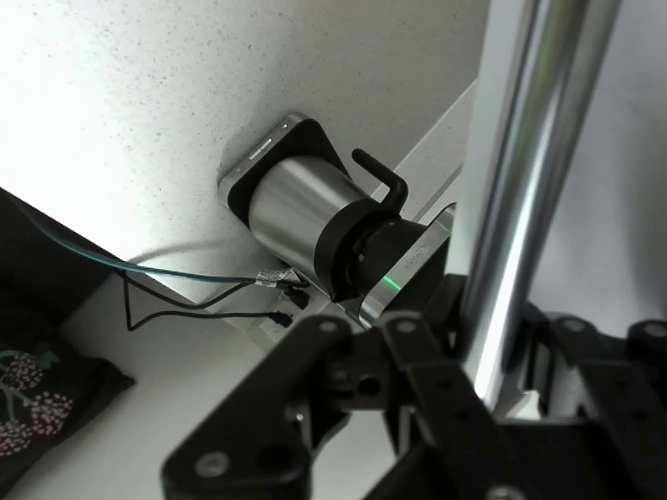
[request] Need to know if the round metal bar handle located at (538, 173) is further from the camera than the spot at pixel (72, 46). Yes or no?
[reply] no
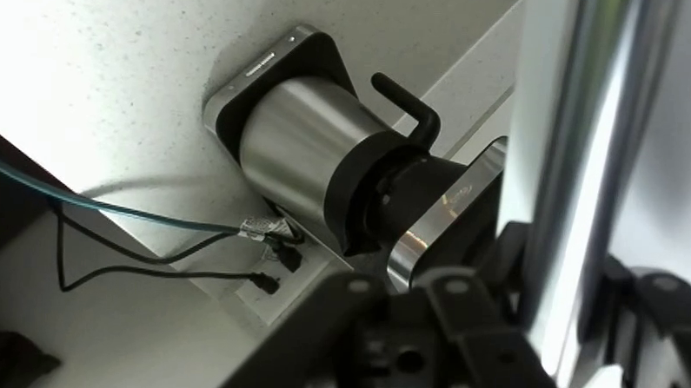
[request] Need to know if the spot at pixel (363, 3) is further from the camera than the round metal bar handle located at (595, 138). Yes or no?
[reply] yes
